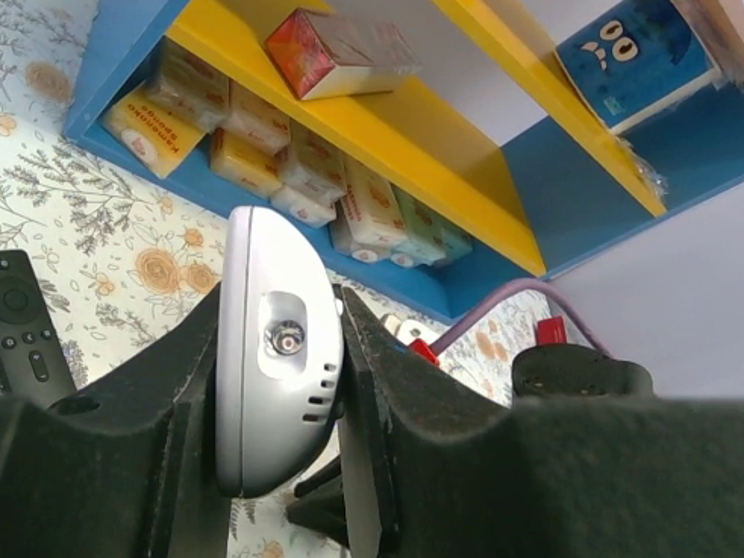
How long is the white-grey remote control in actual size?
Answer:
1.7 inches
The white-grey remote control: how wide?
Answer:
0.8 inches
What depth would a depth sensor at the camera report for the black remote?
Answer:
14.0 inches
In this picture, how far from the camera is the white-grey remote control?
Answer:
3.5 inches
